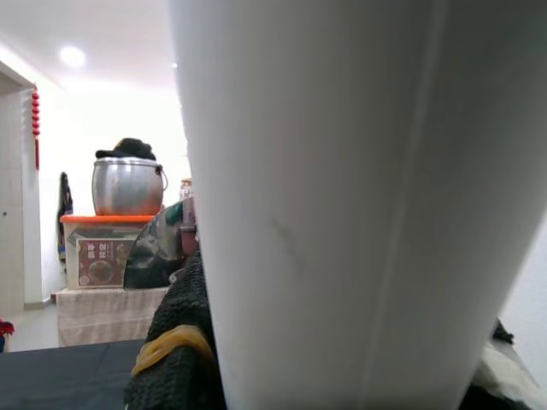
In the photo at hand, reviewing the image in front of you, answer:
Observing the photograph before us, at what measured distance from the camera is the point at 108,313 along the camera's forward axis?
0.976 m

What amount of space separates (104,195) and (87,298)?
11.98 inches

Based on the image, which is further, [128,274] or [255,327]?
[128,274]

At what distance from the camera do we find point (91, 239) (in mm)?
1013

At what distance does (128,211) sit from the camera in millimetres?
1050

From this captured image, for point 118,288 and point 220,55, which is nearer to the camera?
point 220,55

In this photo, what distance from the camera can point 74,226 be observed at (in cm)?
101.1

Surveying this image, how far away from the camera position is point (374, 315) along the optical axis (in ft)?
0.183

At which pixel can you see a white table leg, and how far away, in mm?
(359, 206), 48 mm

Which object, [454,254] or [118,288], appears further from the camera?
[118,288]

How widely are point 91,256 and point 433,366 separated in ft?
3.648

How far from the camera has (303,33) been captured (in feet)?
0.137

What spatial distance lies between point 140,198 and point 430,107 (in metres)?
1.112

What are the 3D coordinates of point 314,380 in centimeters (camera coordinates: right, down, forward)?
(0.8, 3.3, 6.3)

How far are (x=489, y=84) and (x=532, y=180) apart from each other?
0.055 feet

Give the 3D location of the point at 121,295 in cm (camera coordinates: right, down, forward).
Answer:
(-43.4, 27.7, 98.9)

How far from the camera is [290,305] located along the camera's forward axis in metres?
0.057

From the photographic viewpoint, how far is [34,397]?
0.491m
